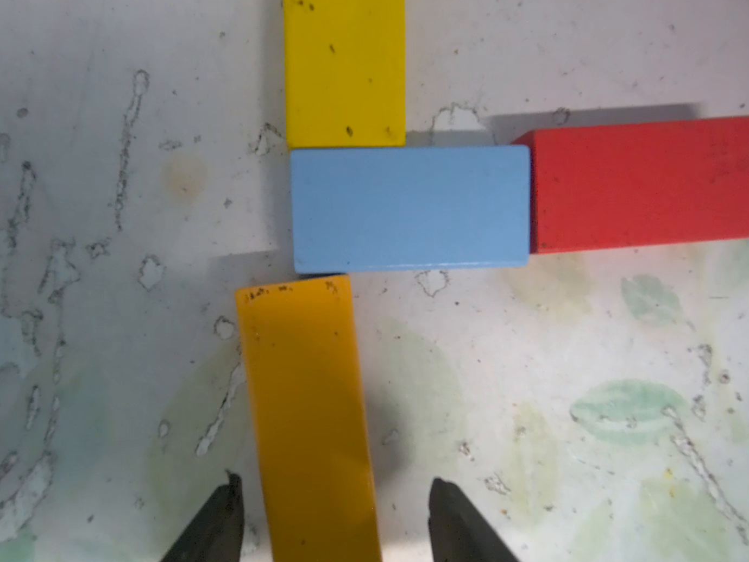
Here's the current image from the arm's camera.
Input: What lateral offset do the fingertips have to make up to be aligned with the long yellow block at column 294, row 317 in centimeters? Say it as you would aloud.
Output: left one centimetre
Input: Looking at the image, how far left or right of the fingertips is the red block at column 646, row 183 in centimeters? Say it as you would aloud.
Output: right eight centimetres
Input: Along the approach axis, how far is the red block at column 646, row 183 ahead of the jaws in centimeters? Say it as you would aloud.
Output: three centimetres
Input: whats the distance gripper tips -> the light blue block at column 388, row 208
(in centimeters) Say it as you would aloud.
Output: seven centimetres
